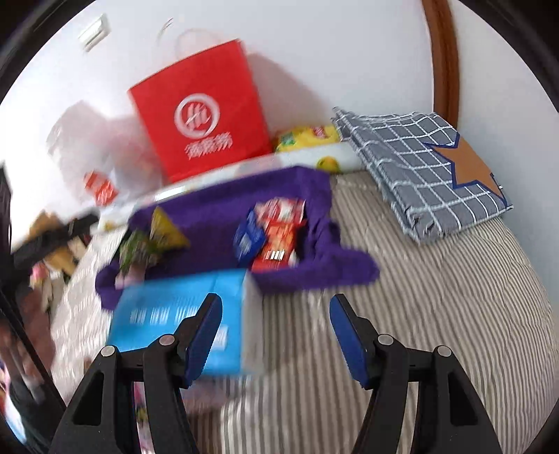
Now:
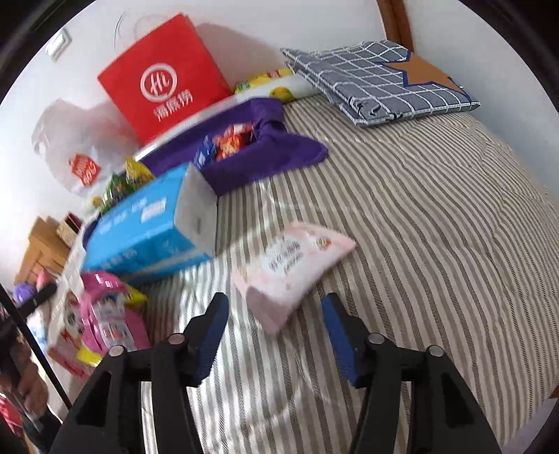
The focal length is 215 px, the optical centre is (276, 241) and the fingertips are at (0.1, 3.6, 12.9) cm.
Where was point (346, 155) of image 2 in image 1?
[394, 277]
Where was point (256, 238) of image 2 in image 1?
[306, 366]
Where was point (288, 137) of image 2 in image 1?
[348, 255]
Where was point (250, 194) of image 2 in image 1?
[299, 308]
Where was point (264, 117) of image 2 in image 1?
[321, 218]
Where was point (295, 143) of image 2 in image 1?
[351, 260]
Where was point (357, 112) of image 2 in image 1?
[411, 225]
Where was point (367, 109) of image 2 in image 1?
[422, 226]
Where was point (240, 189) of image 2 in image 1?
[288, 296]
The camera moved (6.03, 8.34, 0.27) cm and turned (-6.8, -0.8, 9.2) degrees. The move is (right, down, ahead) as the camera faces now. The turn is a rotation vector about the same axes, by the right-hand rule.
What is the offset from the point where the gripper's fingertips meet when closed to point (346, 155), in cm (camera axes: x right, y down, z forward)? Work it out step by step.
Match in image 1: (394, 277)
Lens distortion: too large to triangulate
Estimated depth ≈ 20.1 cm
Right of the camera ≈ 7.2 cm
Down from the camera ≈ -9.0 cm
From the fingertips = (right, down, depth) - fingertips = (7.2, -9.0, 20.1) - (0.1, 3.6, 12.9) = (7.1, -12.6, 7.2) cm
Between the fingers? no
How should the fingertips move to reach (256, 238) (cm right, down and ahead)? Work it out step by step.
Match in image 1: (306, 366)
Lens distortion: too large to triangulate
Estimated depth ≈ 17.4 cm
Right of the camera = (x - centre x) × depth / focal length = (256 - 276) × 17.4 / 215 = -1.6 cm
Down from the camera = (y - centre y) × depth / focal length = (238 - 241) × 17.4 / 215 = -0.2 cm
From the fingertips = (right, down, depth) - fingertips = (-1.6, -0.2, 17.4) - (0.1, 3.6, 12.9) = (-1.7, -3.8, 4.5) cm
Between the fingers? no
